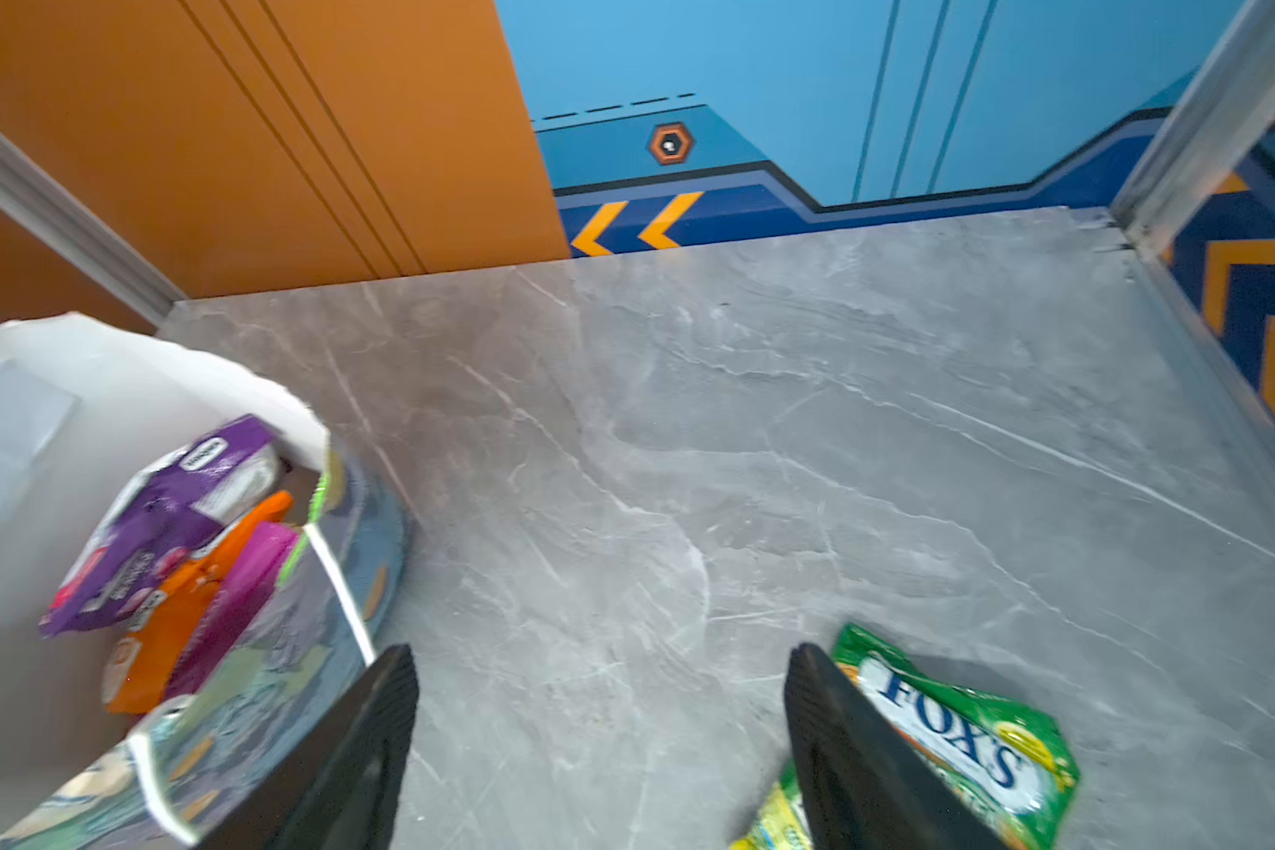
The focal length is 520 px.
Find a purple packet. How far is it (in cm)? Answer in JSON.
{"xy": [205, 484], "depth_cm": 31.1}
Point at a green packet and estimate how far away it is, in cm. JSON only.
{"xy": [992, 746], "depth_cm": 29.4}
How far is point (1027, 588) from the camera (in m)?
0.352
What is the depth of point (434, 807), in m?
0.353
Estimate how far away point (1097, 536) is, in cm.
36.0
